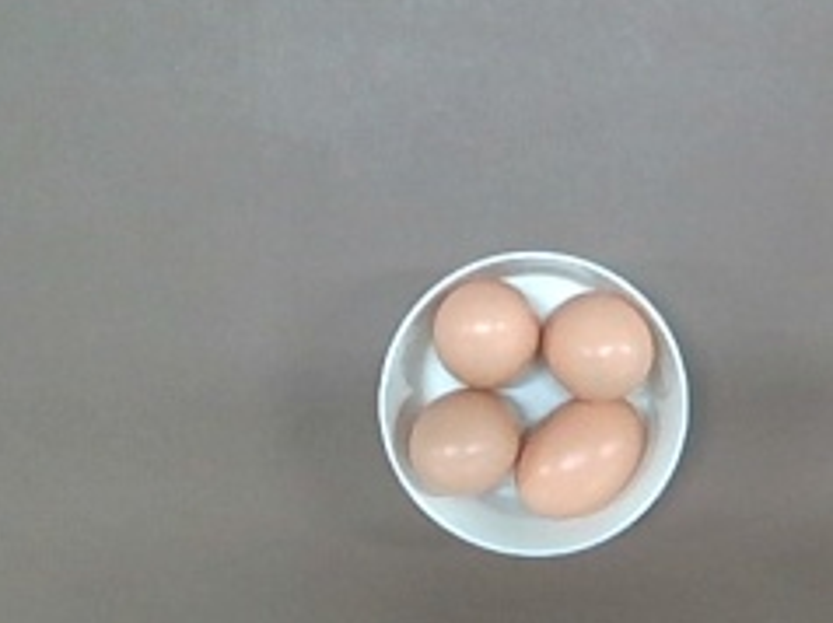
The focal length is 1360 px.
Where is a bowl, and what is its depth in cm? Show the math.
Position in the image: (488, 519)
Opposite edges: (379, 404), (687, 404)
Size in the image = 687 - 379 = 308 px
True size ≈ 12.1 cm
Distance = focal length * true size / size in the image = 1360 * 12.1 / 308 = 53.4 cm
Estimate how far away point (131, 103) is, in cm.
55.5
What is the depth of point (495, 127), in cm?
55.5
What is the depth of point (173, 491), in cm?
57.2
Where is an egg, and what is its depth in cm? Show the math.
Position in the image: (582, 456)
Opposite edges: (530, 509), (631, 407)
Size in the image = sqrt((631 - 530)^2 + (509 - 407)^2) = 144 px
True size ≈ 5.5 cm
Distance = focal length * true size / size in the image = 1360 * 5.5 / 144 = 51.9 cm
